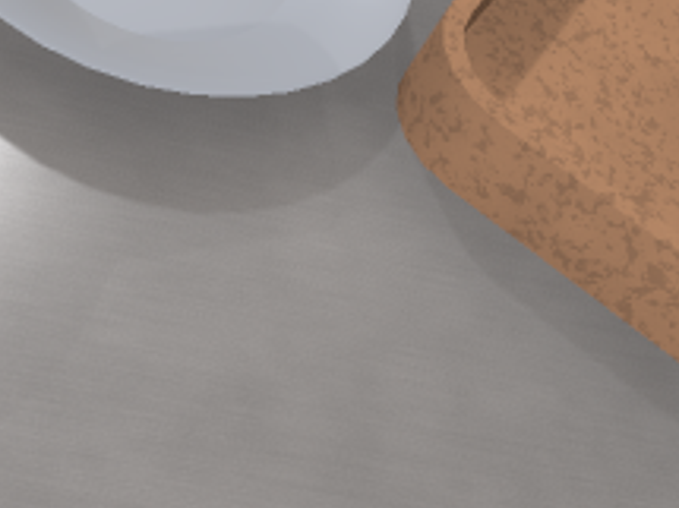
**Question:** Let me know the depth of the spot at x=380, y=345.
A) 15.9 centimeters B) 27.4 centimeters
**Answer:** B

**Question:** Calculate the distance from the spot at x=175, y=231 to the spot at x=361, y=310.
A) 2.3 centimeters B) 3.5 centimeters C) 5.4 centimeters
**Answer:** C

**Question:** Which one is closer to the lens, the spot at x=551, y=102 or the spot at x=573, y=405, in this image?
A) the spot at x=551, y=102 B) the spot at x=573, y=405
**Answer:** B

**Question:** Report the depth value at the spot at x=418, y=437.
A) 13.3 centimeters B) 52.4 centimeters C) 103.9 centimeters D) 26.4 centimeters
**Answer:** D

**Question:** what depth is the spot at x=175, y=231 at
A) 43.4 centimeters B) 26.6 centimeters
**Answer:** B

